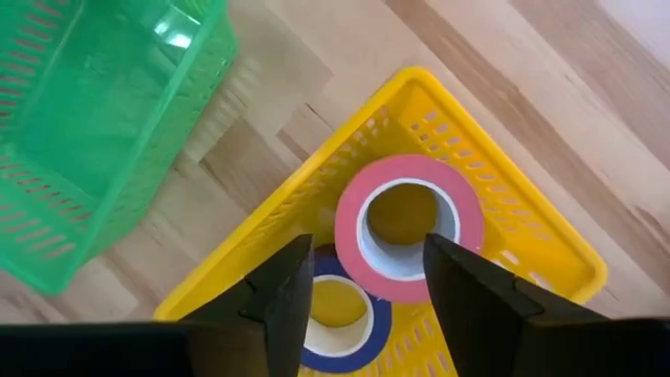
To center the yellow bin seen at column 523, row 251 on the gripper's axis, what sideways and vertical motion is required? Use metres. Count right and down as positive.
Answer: [0.080, 0.031]
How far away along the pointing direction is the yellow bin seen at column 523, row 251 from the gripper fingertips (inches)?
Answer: 1.9
